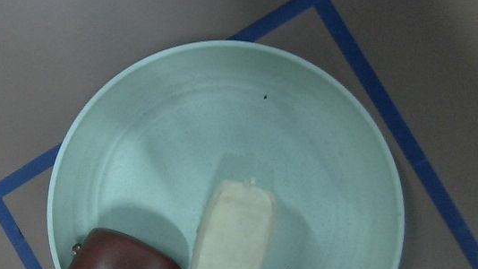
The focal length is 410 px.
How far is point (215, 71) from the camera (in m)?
0.241
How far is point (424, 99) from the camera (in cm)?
24.1
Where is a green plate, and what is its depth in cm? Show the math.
Pixel: (334, 139)
Edges: (47, 206), (404, 206)
Apparent size = 404 - 47 = 357 px
Actual size: about 19.8 cm
Depth = focal length * actual size / apparent size = 410 * 19.8 / 357 = 22.7 cm
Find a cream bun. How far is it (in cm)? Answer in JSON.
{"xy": [233, 242], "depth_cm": 21.2}
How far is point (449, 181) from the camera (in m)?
0.241
